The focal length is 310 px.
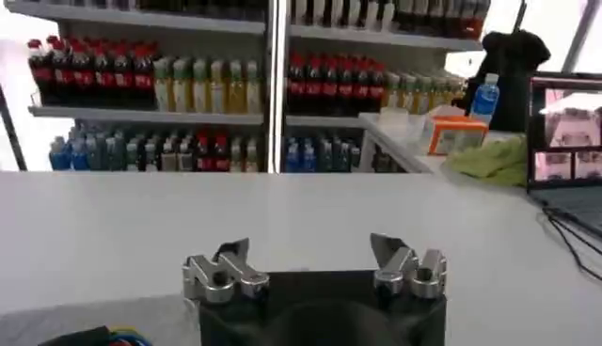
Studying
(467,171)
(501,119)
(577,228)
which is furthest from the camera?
(501,119)

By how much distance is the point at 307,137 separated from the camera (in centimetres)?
157.3

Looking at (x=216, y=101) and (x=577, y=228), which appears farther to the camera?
(x=216, y=101)

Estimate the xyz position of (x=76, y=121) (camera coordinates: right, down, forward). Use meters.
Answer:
(-1.132, -0.282, 1.527)

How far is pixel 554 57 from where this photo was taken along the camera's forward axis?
2.109m

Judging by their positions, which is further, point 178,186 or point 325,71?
point 325,71

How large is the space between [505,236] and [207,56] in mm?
1483

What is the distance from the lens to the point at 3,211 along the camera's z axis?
443mm

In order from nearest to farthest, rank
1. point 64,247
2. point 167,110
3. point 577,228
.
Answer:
1. point 64,247
2. point 577,228
3. point 167,110

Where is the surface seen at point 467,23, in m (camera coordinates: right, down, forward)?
(0.717, -0.679, 1.353)

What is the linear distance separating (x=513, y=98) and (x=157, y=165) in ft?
4.702

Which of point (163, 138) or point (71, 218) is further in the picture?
point (163, 138)

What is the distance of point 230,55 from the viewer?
1546 millimetres

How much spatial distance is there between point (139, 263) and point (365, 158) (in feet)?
3.357

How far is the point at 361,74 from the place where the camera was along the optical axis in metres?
1.345

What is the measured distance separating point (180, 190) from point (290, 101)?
0.895m

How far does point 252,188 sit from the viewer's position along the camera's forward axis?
1.851 ft

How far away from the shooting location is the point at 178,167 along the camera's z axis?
136.6cm

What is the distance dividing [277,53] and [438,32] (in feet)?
2.509

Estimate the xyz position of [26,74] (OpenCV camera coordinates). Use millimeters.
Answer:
(-1530, -572, 1696)

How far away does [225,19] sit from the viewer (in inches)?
46.55

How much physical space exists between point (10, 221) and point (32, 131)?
6.153 feet

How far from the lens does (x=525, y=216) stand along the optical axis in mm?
549
